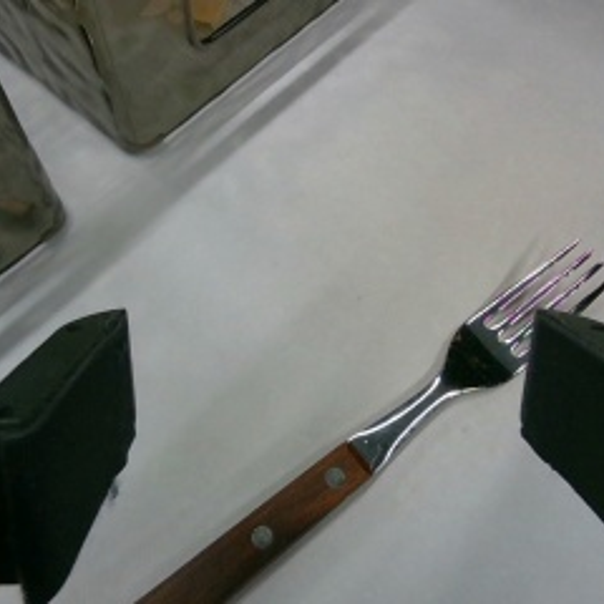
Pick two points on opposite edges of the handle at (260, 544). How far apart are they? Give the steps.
Physical size ≈ 1.3 cm
Edge pixels: (243, 522), (272, 560)
Apparent size = √((272 - 243)² + (560 - 522)²) = 48 px
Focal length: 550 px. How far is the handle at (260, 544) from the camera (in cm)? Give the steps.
Distance from the camera = focal length × physical size / apparent size = 550 × 1.3 / 48 = 14.9 cm
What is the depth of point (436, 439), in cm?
17.6
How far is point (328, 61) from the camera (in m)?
0.241
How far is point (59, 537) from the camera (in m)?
0.072
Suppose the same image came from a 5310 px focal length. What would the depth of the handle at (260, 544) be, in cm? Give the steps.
Distance from the camera = focal length × physical size / apparent size = 5310 × 1.3 / 48 = 143.8 cm
